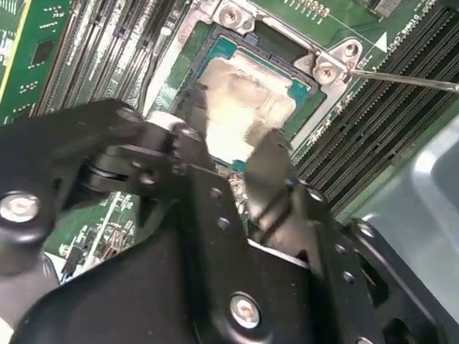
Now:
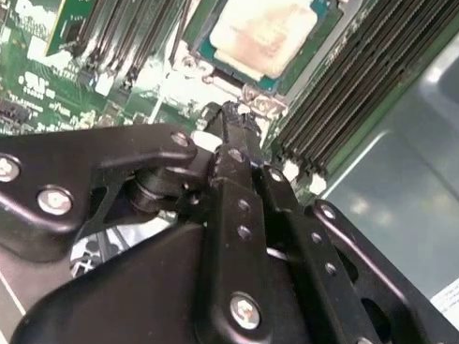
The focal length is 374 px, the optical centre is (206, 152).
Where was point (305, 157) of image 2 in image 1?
hidden
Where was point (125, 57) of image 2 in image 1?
hidden
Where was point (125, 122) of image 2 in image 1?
hidden
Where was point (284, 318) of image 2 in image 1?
on the gripper
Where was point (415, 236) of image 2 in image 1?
out of view
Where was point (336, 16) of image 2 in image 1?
[318, 99]
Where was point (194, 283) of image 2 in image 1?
on the gripper
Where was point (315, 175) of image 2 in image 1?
hidden
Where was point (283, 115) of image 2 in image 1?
hidden
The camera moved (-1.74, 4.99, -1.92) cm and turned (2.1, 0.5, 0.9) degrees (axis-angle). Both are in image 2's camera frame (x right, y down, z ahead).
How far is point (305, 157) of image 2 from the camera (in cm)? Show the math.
Match in image 1: hidden, so can't triangulate
Estimated depth ≈ 22.3 cm
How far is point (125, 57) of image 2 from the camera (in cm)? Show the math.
Match in image 1: hidden, so can't triangulate
Estimated depth ≈ 19.5 cm
